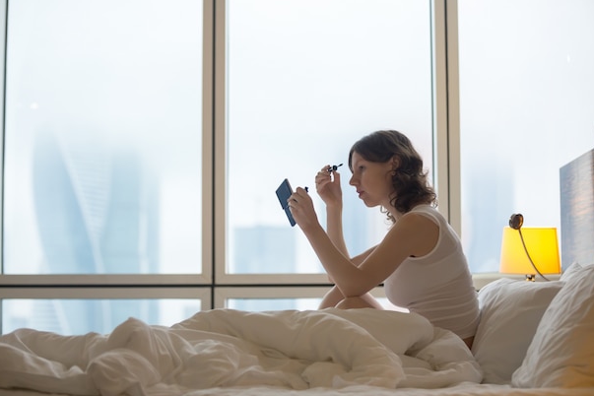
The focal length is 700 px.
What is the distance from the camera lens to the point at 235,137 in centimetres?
389

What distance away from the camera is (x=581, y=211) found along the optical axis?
3.32 metres

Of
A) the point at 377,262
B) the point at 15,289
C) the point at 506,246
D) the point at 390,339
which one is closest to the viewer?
the point at 390,339

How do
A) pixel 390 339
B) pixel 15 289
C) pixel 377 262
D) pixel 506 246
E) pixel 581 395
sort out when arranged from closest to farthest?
1. pixel 581 395
2. pixel 390 339
3. pixel 377 262
4. pixel 506 246
5. pixel 15 289

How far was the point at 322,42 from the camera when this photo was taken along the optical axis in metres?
3.93

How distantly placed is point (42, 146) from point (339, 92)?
5.57 feet

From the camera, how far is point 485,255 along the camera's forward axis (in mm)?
3798

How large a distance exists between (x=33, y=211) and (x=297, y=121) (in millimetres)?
1560

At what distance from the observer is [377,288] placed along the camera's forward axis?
371 centimetres

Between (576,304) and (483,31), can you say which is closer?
(576,304)

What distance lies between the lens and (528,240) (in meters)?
3.10

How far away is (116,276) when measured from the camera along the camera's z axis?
376 cm

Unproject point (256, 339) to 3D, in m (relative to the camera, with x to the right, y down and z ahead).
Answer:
(-0.09, 0.33, 1.63)

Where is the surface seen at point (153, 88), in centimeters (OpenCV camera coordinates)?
(-81, -62, 393)

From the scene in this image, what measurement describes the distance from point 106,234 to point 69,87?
87 cm

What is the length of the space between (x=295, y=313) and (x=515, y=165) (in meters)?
2.50

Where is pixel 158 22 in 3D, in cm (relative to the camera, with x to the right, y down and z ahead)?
(-78, -99, 395)

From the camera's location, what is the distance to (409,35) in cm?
392

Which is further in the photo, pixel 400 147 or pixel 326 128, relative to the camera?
pixel 326 128

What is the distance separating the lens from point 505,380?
1693 mm

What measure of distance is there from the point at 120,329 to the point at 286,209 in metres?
1.31

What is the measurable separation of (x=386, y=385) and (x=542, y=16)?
3056 mm

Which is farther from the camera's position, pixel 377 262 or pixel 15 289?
pixel 15 289
